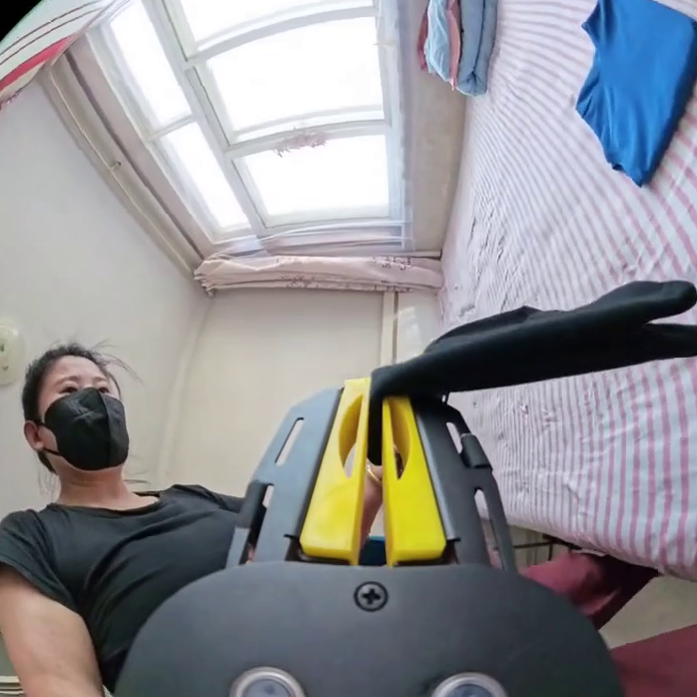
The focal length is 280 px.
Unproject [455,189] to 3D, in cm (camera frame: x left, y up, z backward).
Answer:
(-75.9, 119.4, -180.8)

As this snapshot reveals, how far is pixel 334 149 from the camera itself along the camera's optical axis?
1871 millimetres

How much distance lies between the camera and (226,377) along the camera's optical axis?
274.9 cm

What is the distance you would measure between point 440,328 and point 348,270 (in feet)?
3.249

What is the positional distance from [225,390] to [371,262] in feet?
6.228

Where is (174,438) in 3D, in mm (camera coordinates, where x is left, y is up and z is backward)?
(1867, -897, -2563)

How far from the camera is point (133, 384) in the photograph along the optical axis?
2155mm

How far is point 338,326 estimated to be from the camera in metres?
2.772

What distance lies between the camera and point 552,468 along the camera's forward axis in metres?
0.543

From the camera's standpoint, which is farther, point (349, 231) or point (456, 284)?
point (349, 231)

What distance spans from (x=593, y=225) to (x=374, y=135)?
6.116ft

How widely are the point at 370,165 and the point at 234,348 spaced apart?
7.150 feet

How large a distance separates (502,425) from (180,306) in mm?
3151

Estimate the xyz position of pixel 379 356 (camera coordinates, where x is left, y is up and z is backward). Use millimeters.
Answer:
(-288, -75, -2562)

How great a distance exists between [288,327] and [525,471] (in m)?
2.535

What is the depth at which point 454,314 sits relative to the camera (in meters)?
1.945

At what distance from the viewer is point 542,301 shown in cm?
67.5

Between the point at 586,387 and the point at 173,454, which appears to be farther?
the point at 173,454

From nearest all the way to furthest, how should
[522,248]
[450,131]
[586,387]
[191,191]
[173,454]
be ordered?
[586,387] → [522,248] → [450,131] → [191,191] → [173,454]

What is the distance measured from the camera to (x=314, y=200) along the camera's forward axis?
2.389 meters

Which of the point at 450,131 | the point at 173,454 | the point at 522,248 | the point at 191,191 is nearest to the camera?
the point at 522,248

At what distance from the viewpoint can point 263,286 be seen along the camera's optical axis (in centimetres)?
292.2

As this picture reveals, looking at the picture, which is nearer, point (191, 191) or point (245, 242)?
point (191, 191)
